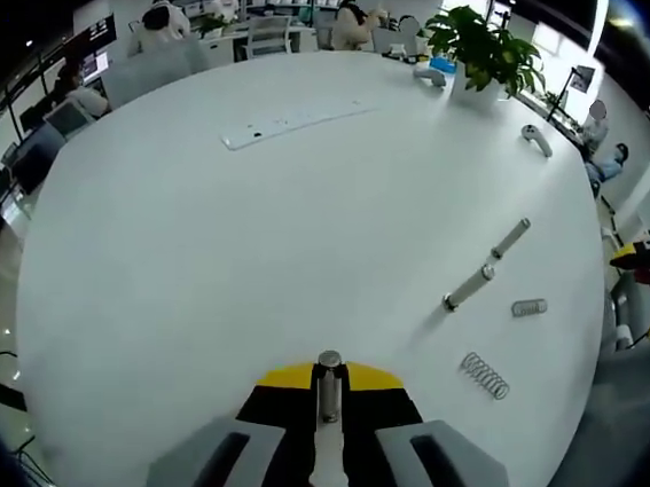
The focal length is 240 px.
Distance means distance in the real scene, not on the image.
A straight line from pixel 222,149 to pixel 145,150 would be 6 inches long.
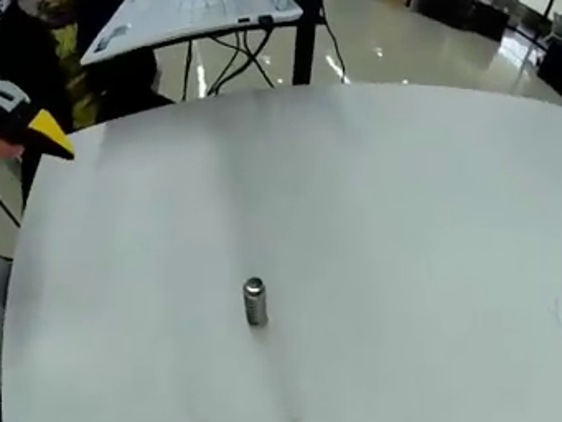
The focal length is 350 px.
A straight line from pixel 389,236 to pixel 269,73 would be 76 inches long.
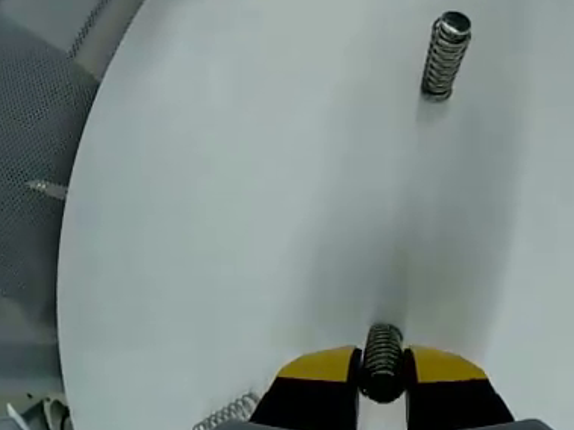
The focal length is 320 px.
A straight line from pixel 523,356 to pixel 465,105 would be 5 inches long.
